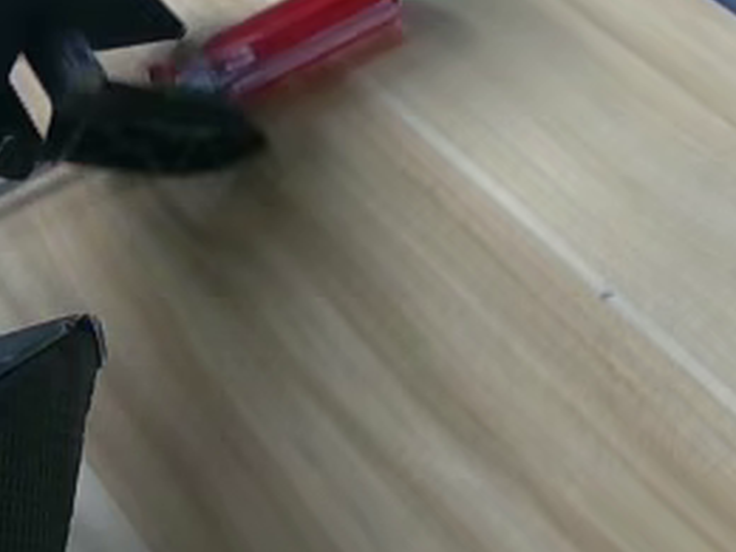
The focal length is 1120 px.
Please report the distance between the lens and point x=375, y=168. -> 344 mm
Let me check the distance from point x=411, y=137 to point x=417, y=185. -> 19 mm
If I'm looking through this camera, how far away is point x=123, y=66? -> 379 mm
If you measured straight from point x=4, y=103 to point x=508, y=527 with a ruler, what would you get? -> 169 mm
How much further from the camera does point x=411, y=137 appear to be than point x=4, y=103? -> 59 mm
